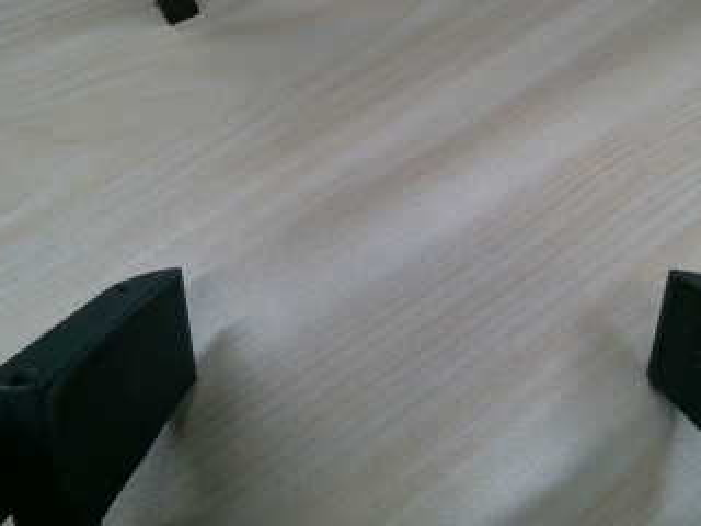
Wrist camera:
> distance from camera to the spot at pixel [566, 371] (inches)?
4.8 inches
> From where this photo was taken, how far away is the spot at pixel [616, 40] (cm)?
17.3 centimetres
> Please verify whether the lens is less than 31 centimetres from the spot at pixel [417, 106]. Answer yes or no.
Yes
